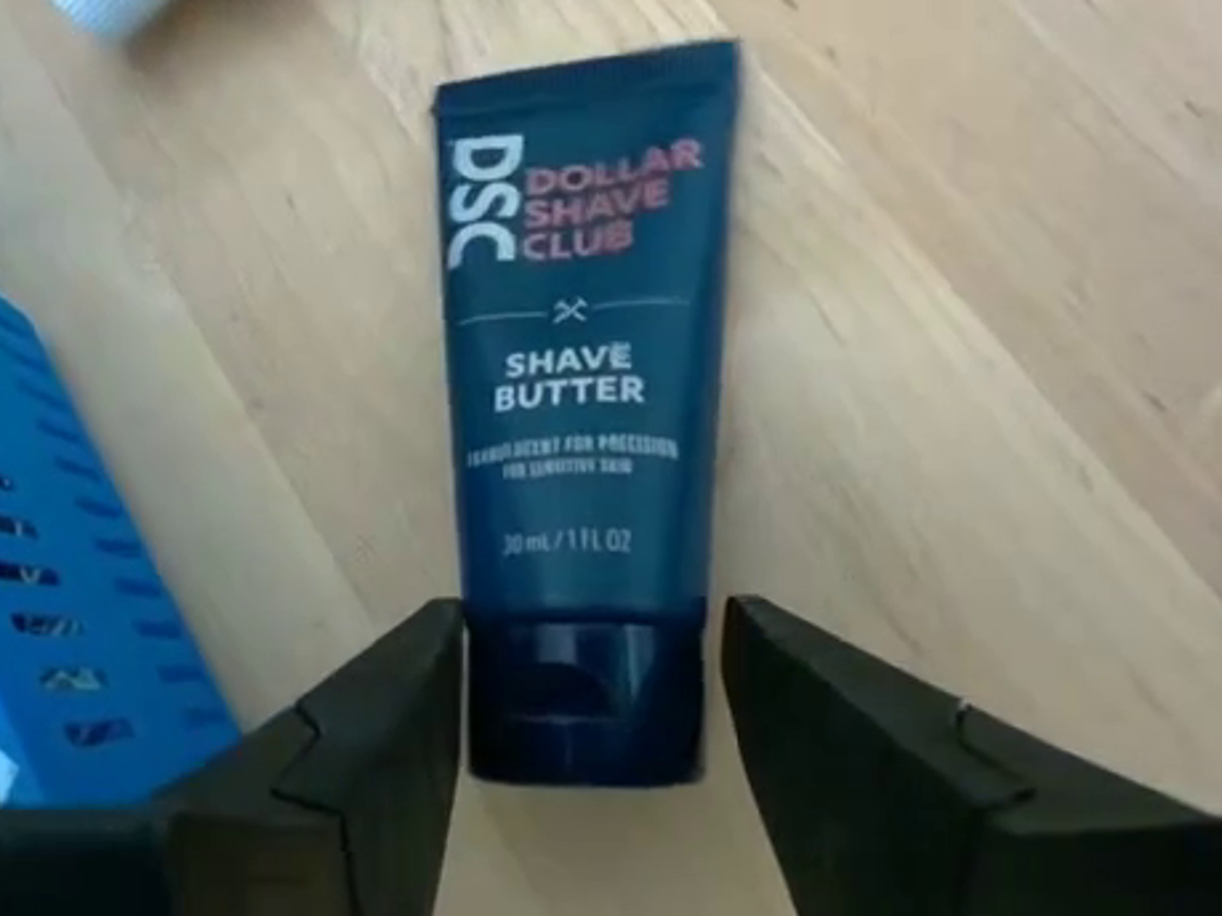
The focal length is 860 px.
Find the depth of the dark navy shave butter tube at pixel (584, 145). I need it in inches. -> 4.5 inches
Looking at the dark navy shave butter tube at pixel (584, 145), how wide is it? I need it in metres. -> 0.033 metres
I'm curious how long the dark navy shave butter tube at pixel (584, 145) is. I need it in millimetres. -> 94 millimetres
